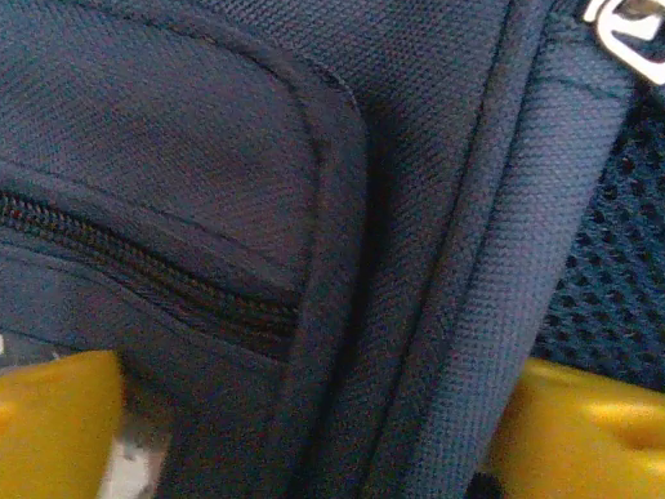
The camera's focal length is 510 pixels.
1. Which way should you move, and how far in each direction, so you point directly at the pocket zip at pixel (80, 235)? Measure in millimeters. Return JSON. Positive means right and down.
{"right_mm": -41, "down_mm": -24}
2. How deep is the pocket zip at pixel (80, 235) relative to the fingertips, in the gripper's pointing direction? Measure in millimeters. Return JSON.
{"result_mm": 11}
